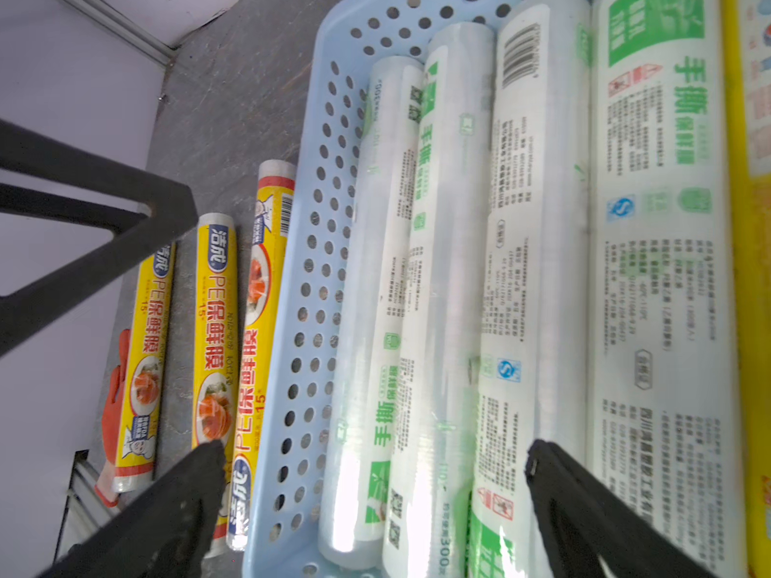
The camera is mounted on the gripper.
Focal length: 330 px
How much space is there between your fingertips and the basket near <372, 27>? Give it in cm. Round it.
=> ~24 centimeters
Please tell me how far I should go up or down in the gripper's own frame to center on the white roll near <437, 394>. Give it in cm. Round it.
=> Down 4 centimeters
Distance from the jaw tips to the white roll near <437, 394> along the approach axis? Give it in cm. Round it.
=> ~7 centimeters
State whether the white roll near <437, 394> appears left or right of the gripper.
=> Right
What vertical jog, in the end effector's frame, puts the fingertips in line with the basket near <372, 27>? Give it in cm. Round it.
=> Up 13 centimeters
